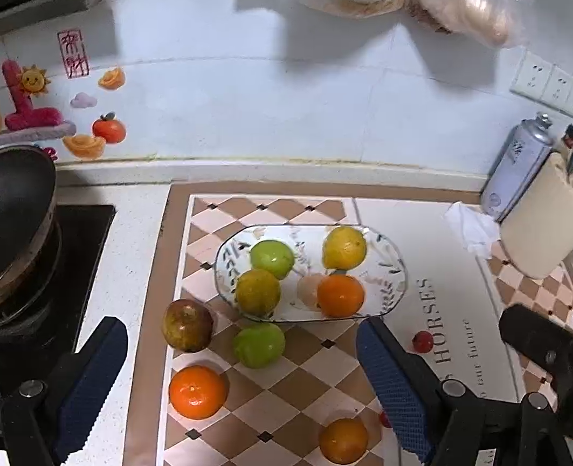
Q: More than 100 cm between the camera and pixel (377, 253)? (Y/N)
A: N
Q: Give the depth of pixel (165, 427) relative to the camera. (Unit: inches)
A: Roughly 13 in
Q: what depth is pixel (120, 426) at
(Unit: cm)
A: Roughly 31 cm
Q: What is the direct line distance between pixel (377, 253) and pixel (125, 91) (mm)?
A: Roughly 462 mm
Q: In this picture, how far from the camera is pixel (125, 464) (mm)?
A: Roughly 279 mm
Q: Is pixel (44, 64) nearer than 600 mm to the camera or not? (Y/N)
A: Y
